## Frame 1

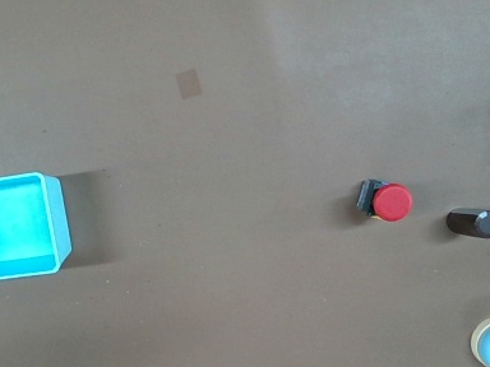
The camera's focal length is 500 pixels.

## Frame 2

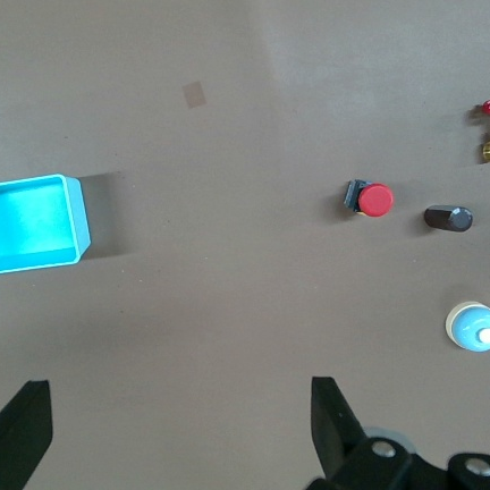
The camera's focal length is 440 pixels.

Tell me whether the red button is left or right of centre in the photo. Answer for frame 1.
right
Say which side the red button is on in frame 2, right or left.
right
